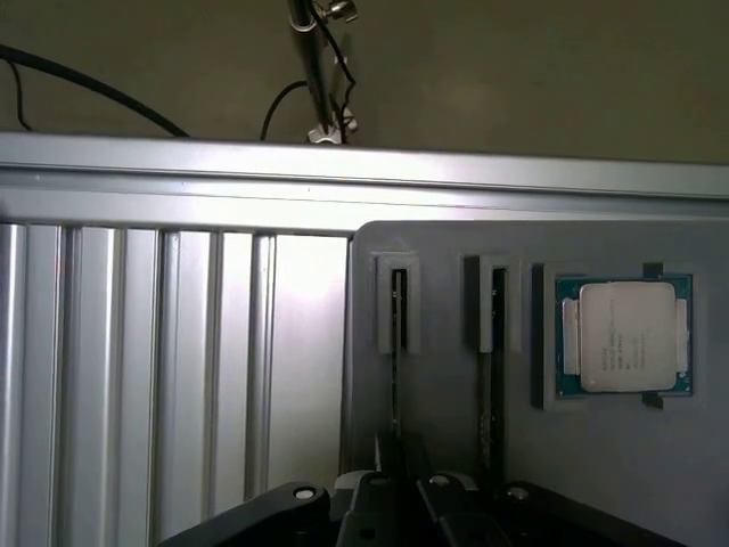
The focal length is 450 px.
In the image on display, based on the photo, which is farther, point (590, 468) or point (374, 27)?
point (374, 27)

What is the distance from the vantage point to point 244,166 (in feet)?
0.616

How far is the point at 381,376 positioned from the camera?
7.14 inches

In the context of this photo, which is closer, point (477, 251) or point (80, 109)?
point (477, 251)

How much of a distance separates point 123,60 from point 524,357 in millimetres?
1156

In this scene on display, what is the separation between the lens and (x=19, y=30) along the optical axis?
3.296ft

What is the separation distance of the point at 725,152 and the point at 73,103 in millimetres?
1523

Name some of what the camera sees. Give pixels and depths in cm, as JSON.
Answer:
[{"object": "grey holder", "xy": [450, 244], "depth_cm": 18.1}, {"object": "thin pole", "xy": [313, 75], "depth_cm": 44.2}, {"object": "ram", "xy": [395, 343], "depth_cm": 16.5}, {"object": "processor chip", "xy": [623, 335], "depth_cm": 17.1}]

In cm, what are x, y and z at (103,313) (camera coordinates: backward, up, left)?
(-18.6, -1.5, 10.9)

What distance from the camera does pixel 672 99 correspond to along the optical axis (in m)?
1.058

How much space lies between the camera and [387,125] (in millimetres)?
1029

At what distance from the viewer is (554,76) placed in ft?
3.440

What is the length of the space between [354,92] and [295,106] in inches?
5.52

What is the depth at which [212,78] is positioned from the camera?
1013mm

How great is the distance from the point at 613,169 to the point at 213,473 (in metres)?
0.215

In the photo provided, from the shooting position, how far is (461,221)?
0.598 feet

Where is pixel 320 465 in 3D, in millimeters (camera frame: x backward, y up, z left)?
(-189, -79, 18)

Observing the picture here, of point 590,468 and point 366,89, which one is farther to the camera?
point 366,89
